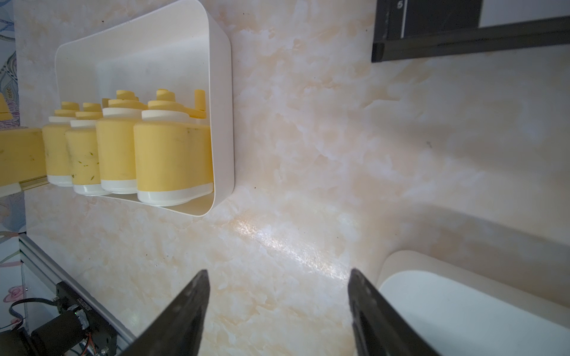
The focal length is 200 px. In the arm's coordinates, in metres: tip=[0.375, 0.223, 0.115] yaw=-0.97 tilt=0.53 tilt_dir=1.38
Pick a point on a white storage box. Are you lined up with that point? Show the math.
White storage box: pixel (169, 49)
Where the gripper would land: (322, 219)
Gap right in the image ≈ -0.189 m
Gap up in the image ≈ 0.173 m
Image right, in the arm's axes = (cos(yaw), sin(yaw)) = (cos(-0.97), sin(-0.97)) = (0.565, -0.825)
Image up, in the arm's axes = (-sin(yaw), cos(yaw)) = (0.825, 0.565)
Move = gap right × image right + gap up × image up = -0.189 × (0.565, -0.825) + 0.173 × (0.825, 0.565) = (0.036, 0.254) m
Target = tip + move = (0.375, 0.223) + (0.036, 0.254) = (0.411, 0.477) m
Length of the move = √(0.036² + 0.254²) = 0.257 m
Lined up (within 0.02 m)? 0.257 ≥ 0.02, so no
